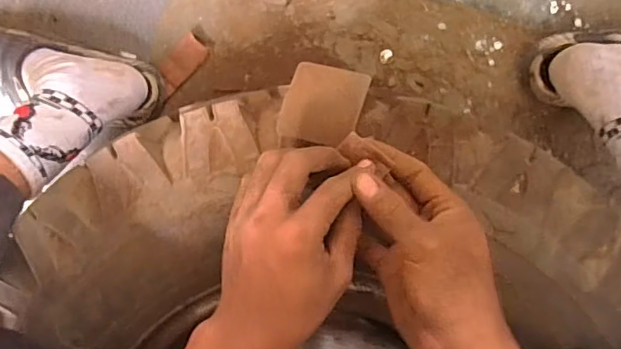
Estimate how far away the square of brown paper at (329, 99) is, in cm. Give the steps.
Edge pixels: (281, 105), (364, 104)
Physical size ~ 6.7 cm
Size in the image = sqrt((364 - 281)**2 + (105 - 104)**2) = 83 px
Focal length ~ 530 px
Distance = focal length * physical size / size in the image = 530 * 6.7 / 83 = 42.8 cm
